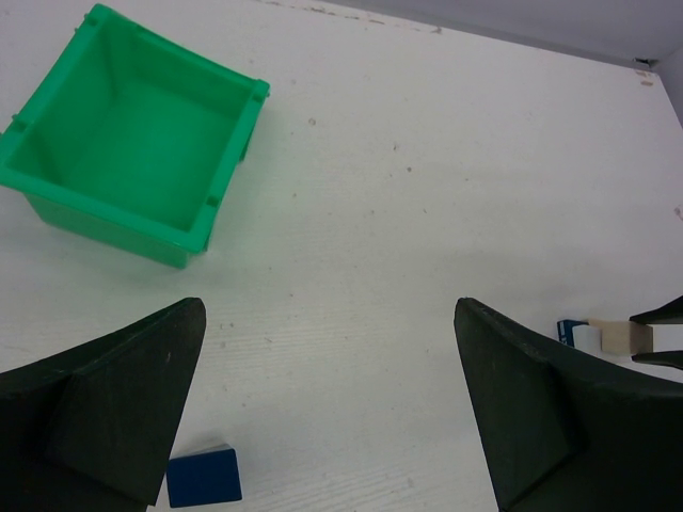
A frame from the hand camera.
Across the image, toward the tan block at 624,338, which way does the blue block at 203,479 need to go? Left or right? right
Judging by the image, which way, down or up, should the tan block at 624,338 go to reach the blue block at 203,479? down
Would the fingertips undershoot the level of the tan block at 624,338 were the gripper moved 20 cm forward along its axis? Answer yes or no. no
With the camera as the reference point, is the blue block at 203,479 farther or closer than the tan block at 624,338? closer
